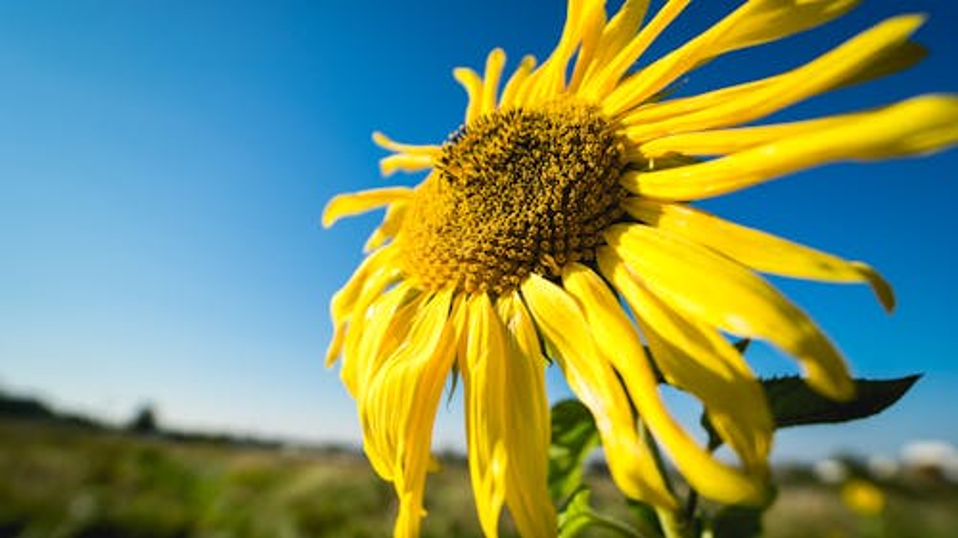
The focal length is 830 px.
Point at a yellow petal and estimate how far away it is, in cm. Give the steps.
Pixel: (755, 246)
Edges: (623, 203), (891, 291)
Apparent span = √((891 − 623)² + (291 − 203)²) = 282 px
True span ≈ 6.6 cm
Depth = focal length × true span / apparent span = 830 × 6.6 / 282 = 19.4 cm
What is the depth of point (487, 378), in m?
0.218
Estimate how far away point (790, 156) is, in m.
0.186
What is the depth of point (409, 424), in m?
0.225
